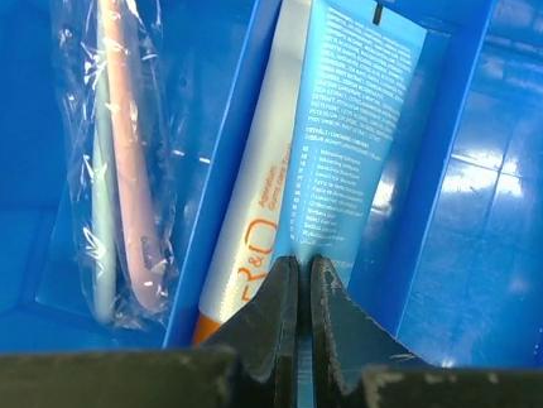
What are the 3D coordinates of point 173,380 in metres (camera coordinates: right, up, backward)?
(-0.006, -0.012, -0.033)

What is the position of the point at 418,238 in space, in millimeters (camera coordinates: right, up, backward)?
(55, -13, -183)

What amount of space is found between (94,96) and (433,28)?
0.498 feet

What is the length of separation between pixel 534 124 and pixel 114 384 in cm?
24.1

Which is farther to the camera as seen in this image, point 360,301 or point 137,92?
point 360,301

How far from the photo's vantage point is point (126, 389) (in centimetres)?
3.3

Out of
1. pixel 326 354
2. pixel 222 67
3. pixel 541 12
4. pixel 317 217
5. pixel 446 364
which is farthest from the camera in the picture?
pixel 222 67

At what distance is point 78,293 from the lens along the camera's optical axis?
24.5 cm

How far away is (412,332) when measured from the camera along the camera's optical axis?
23.5 centimetres

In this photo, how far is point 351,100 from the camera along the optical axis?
140mm

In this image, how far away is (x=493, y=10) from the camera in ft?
0.564

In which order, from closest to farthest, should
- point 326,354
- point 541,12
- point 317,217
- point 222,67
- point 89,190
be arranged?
point 326,354 → point 317,217 → point 541,12 → point 89,190 → point 222,67

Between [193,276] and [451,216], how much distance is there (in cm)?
12.3

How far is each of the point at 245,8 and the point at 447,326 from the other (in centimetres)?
18.0

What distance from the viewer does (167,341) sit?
191 mm

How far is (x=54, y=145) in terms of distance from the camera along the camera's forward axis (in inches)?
8.48

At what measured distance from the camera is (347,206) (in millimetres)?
144

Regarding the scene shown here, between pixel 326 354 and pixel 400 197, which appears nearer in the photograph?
pixel 326 354

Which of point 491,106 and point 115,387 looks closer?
point 115,387

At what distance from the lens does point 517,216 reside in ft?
0.750

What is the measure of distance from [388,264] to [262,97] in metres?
0.096

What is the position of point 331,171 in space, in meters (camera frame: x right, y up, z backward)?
(0.017, 0.009, -0.141)

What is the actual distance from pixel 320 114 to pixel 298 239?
0.116 feet
